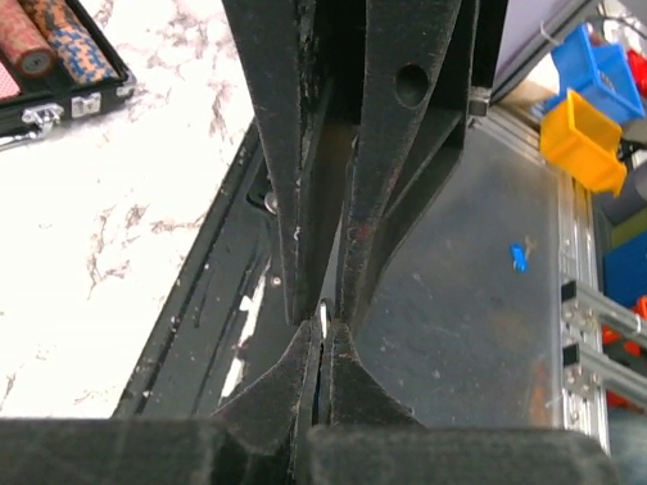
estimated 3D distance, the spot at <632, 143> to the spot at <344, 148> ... 64.0 inches
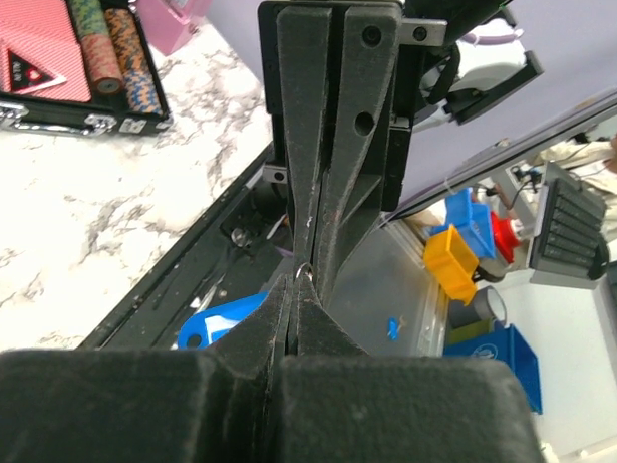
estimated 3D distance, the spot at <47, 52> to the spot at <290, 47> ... 18.2 inches
